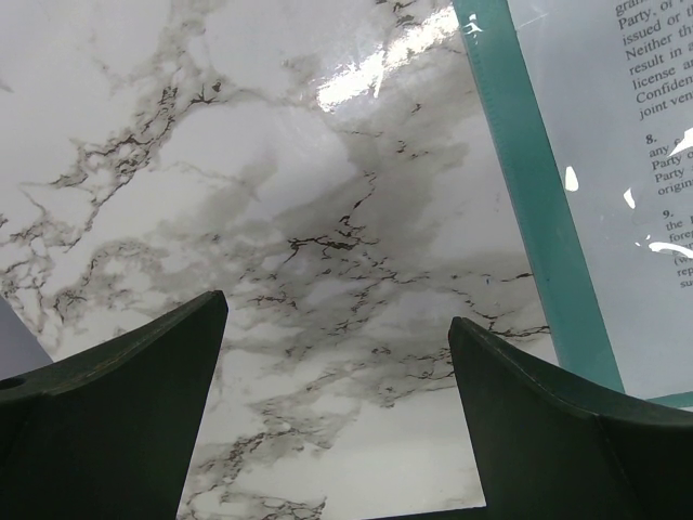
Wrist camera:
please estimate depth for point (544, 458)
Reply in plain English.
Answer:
The z-distance from the camera to point (544, 458) is 7.8 cm.
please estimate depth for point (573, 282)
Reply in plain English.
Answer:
The z-distance from the camera to point (573, 282) is 15.3 cm.
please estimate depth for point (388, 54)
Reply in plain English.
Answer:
The z-distance from the camera to point (388, 54) is 13.8 cm.
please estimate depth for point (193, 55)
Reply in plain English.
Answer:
The z-distance from the camera to point (193, 55) is 15.4 cm.
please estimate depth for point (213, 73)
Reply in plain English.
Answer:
The z-distance from the camera to point (213, 73) is 15.4 cm.
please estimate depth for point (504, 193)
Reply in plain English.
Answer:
The z-distance from the camera to point (504, 193) is 14.7 cm.
